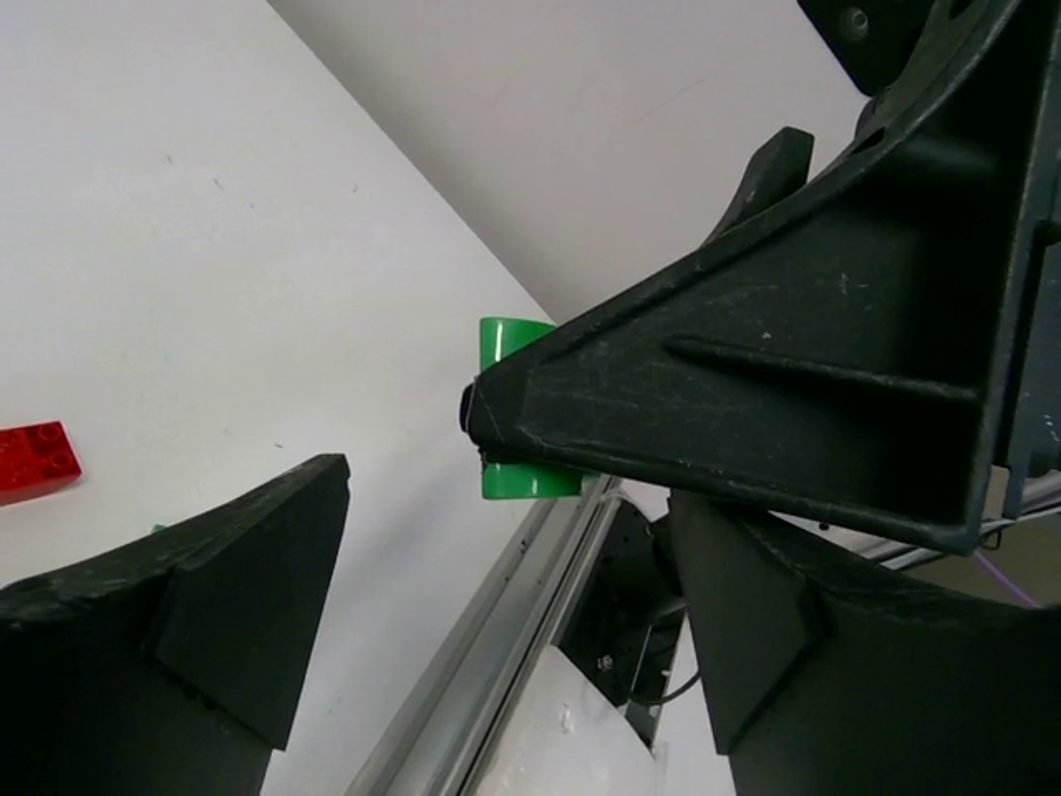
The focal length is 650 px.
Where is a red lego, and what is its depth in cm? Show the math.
Pixel: (38, 463)
Edge pixels: (31, 427), (41, 494)
Size in pixels = sqrt((41 - 31)**2 + (494 - 427)**2) = 68 px
True size ~ 3.4 cm
Distance from the camera = focal length * true size / size in pixels = 650 * 3.4 / 68 = 32.5 cm
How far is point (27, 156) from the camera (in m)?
0.417
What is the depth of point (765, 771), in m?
0.089
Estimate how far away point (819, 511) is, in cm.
10.3
